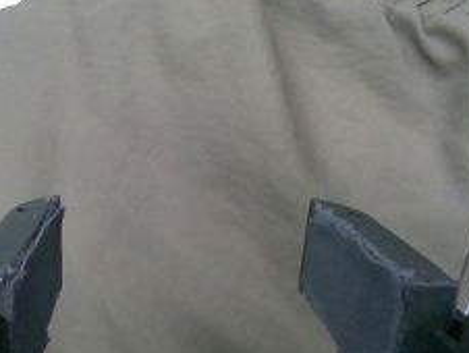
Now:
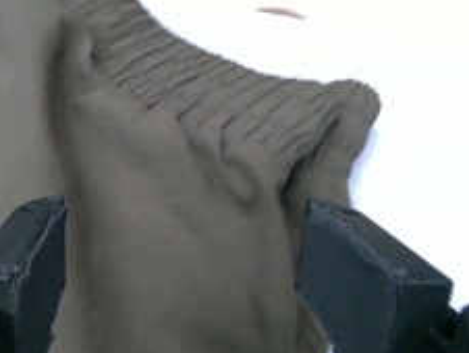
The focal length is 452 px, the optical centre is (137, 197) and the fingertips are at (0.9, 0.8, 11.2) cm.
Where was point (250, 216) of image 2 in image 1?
[447, 79]
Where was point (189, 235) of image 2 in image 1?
[380, 97]
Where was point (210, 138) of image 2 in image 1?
[410, 11]
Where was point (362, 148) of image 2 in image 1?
out of view
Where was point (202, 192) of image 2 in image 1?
[395, 57]
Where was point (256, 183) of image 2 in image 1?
[462, 46]
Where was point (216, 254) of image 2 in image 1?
[409, 113]
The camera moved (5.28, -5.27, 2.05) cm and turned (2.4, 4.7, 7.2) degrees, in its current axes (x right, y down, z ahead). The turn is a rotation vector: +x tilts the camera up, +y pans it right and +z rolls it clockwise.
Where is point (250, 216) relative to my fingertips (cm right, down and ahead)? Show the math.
In image 1: (447, 79)
Lens distortion: small
Without the rotation = (447, 79) rotated by (-2.4, -4.7, -7.2) degrees = (378, 71)
Shift in y = 71 - 216 = -145 px
Pixels from centre = 71 - 197 = -126 px
Depth = (focal length * move down - pixels from centre * move ahead) / shift = (452 * (-5.27) - (-126) * 2.05) / (-145) = (-2382.04 - (-258.3)) / (-145) = -2123.74 / (-145) = 14.6 cm
Right of the camera = (x - centre x) * depth / focal length = (250 - 137) * 14.6 / 452 = 3.6 cm
Down from the camera = (y - centre y) * depth / focal length = (216 - 197) * 14.6 / 452 = 0.6 cm
From the fingertips = (right, down, depth) - fingertips = (3.6, 0.6, 14.6) - (0.9, 0.8, 11.2) = (2.7, -0.2, 3.4) cm
Between the fingers? no
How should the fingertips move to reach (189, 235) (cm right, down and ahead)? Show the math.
In image 1: (380, 97)
Lens distortion: small
Without the rotation = (380, 97) rotated by (-2.4, -4.7, -7.2) degrees = (320, 94)
Shift in y = 94 - 235 = -141 px
Pixels from centre = 94 - 197 = -103 px
Depth = (focal length * move down - pixels from centre * move ahead) / shift = (452 * (-5.27) - (-103) * 2.05) / (-141) = (-2382.04 - (-211.15)) / (-141) = -2170.89 / (-141) = 15.4 cm
Right of the camera = (x - centre x) * depth / focal length = (189 - 137) * 15.4 / 452 = 1.8 cm
Down from the camera = (y - centre y) * depth / focal length = (235 - 197) * 15.4 / 452 = 1.3 cm
From the fingertips = (right, down, depth) - fingertips = (1.8, 1.3, 15.4) - (0.9, 0.8, 11.2) = (0.9, 0.5, 4.2) cm
Between the fingers? no
